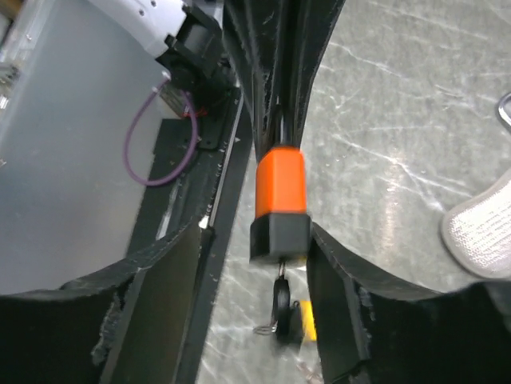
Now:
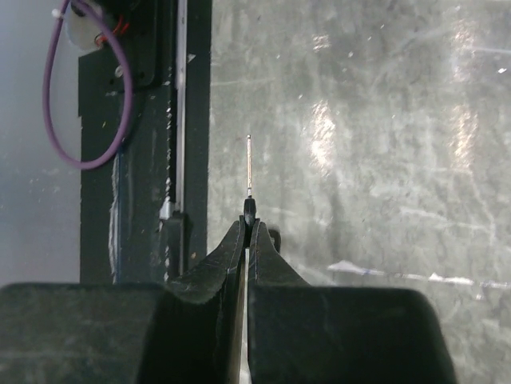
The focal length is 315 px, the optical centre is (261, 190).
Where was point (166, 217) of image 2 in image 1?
[204, 227]
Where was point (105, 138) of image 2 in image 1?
[170, 172]
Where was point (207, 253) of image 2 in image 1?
[227, 254]
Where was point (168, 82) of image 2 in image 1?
[222, 150]
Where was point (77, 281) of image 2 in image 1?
[121, 260]
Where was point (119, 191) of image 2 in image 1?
[172, 205]
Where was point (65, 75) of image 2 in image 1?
[148, 126]
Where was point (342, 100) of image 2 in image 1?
[320, 185]
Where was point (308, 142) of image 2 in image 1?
hidden
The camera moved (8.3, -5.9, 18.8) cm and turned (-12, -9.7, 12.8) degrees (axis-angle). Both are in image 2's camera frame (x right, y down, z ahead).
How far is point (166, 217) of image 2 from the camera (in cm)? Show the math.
Same point in image 1: (204, 227)
Lens distortion: small
Without the rotation = (204, 227) rotated by (12, 9.7, -12.8) degrees = (260, 167)
Parallax in x = 260 - 166 = 94 px
Pixels from centre = 260 - 261 = -1 px
Depth = (focal length * move right - pixels from centre * move ahead) / parallax = (315 * 8.3 - (-1) * 18.8) / 94 = (2614.5 - (-18.8)) / 94 = 2633.3 / 94 = 28.0 cm
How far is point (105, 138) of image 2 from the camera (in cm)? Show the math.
Same point in image 1: (170, 172)
Lens distortion: small
Without the rotation = (170, 172) rotated by (12, 9.7, -12.8) degrees = (215, 121)
Parallax in x = 215 - 105 = 110 px
Pixels from centre = 215 - 261 = -46 px
Depth = (focal length * move right - pixels from centre * move ahead) / parallax = (315 * 8.3 - (-46) * 18.8) / 110 = (2614.5 - (-864.8)) / 110 = 3479.3 / 110 = 31.6 cm
